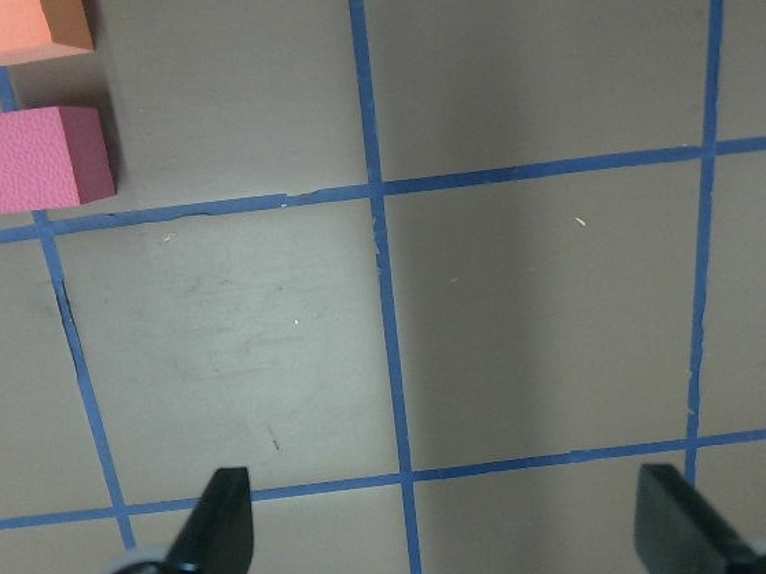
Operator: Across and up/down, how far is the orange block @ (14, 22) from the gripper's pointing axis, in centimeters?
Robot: To center the orange block @ (14, 22) on the tool axis, the gripper moves 24.0 centimeters left and 16.3 centimeters up.
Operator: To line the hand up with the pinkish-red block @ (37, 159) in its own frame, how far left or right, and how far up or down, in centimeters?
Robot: Move the gripper 23.5 centimeters left and 8.5 centimeters up.
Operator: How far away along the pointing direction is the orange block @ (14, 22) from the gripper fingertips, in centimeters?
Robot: Roughly 24.7 centimeters ahead of the tips.
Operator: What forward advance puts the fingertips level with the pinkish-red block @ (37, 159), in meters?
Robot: Looks like 0.246 meters.
